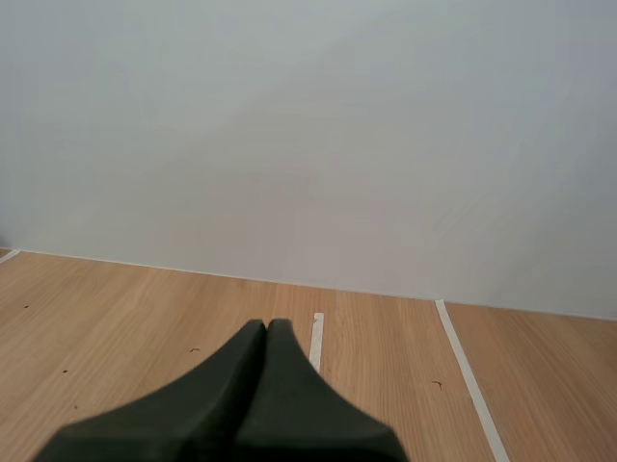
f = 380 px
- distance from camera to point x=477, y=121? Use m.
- Roughly 0.407 metres.
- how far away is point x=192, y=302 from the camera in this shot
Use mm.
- Roughly 472 millimetres.
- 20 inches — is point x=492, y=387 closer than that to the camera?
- Yes.
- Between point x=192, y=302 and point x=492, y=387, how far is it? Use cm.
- Roughly 35.7 centimetres.
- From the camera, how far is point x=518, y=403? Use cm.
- Roughly 37.0 centimetres.
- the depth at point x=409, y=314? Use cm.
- Roughly 48.9 centimetres.
